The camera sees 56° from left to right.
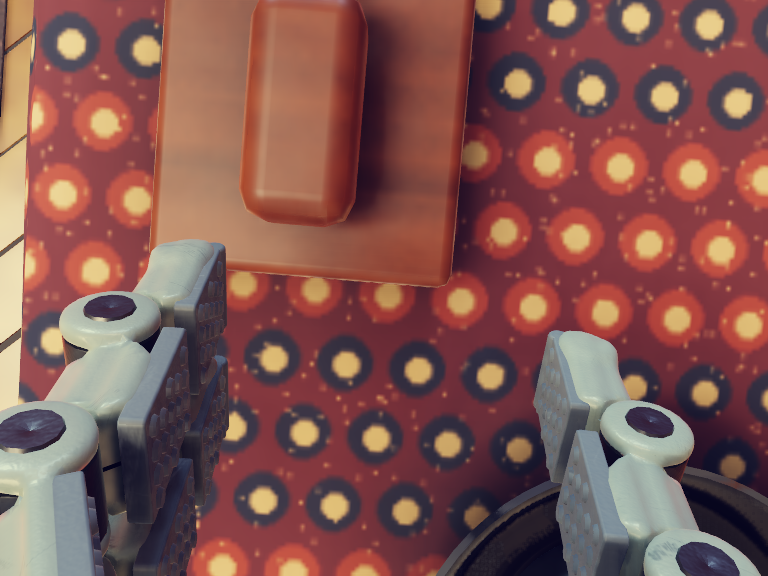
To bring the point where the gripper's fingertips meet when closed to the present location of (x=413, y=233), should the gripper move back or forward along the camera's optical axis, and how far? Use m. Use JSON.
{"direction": "forward", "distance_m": 0.067}

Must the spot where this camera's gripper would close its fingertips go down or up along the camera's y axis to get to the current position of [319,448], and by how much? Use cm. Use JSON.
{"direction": "down", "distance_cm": 3.8}

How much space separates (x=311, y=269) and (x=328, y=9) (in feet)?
0.237

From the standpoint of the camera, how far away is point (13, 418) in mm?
88

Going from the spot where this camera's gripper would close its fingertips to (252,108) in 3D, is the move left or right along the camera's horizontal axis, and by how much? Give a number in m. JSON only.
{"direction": "left", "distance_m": 0.033}

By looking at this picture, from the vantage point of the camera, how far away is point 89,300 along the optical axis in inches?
4.53

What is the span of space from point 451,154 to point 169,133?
3.21 inches

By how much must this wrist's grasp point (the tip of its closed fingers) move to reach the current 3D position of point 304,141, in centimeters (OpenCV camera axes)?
(-2.0, -5.3, 3.6)

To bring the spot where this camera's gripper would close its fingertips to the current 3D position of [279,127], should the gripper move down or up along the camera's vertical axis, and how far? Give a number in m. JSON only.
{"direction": "up", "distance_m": 0.057}

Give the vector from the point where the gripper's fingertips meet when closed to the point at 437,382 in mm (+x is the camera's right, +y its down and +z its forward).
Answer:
(18, 15, 101)

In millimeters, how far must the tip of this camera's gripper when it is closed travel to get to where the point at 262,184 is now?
64

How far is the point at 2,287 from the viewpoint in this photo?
0.977 metres

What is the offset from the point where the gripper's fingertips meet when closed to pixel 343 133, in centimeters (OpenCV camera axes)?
(-1.0, -5.6, 3.7)

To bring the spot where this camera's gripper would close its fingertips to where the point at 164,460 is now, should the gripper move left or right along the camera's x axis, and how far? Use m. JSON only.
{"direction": "left", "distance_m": 0.031}

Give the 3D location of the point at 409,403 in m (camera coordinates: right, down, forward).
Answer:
(0.009, 0.039, 0.246)

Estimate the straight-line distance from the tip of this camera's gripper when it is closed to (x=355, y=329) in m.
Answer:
0.100

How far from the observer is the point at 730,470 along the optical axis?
24.9cm

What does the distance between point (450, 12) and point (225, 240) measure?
9.2 cm

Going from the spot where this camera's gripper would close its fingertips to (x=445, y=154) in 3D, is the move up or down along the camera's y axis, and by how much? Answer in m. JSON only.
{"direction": "up", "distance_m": 0.056}

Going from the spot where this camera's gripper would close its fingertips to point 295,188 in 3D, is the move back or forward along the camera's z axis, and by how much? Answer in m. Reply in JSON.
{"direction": "forward", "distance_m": 0.036}
